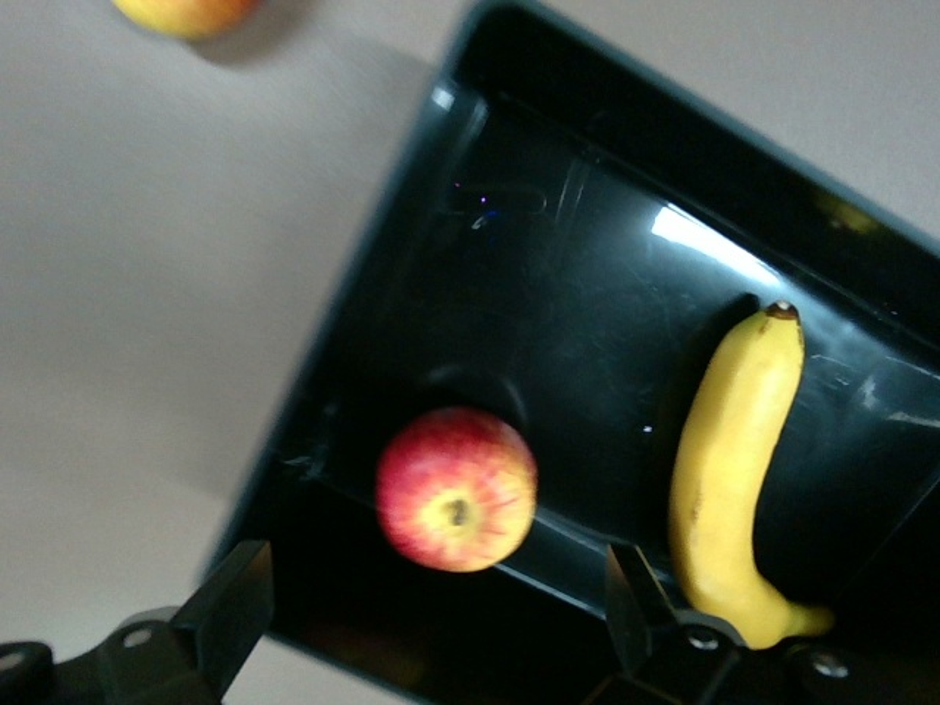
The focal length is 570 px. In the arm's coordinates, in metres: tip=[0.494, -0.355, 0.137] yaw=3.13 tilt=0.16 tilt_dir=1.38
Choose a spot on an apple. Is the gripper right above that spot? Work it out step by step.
Apple: at (457, 489)
Where the gripper would land: (454, 463)
Error right in the image: about 0.001 m
Error up in the image: about -0.011 m
Image right, in the arm's axes = (cos(yaw), sin(yaw)) = (cos(3.13), sin(3.13)) = (-1.000, 0.012)
Image up, in the arm's axes = (-sin(yaw), cos(yaw)) = (-0.012, -1.000)
Move = error right * image right + error up * image up = 0.001 * (-1.000, 0.012) + (-0.011) * (-0.012, -1.000) = (-0.001, 0.011) m
Goal = tip + move = (0.494, -0.355) + (-0.001, 0.011) = (0.493, -0.344) m
Length of the move = sqrt((-0.001)^2 + 0.011^2) = 0.011 m
Lined up (within 0.02 m)? 0.011 < 0.02, so yes
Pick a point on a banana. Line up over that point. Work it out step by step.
Banana: at (732, 457)
Where the gripper would land: (454, 463)
Error right in the image: about 0.126 m
Error up in the image: about -0.009 m
Image right, in the arm's axes = (cos(yaw), sin(yaw)) = (cos(3.13), sin(3.13)) = (-1.000, 0.012)
Image up, in the arm's axes = (-sin(yaw), cos(yaw)) = (-0.012, -1.000)
Move = error right * image right + error up * image up = 0.126 * (-1.000, 0.012) + (-0.009) * (-0.012, -1.000) = (-0.126, 0.011) m
Goal = tip + move = (0.494, -0.355) + (-0.126, 0.011) = (0.368, -0.344) m
Length of the move = sqrt((-0.126)^2 + 0.011^2) = 0.126 m
Lined up already (within 0.02 m)? 0.126 >= 0.02, so no
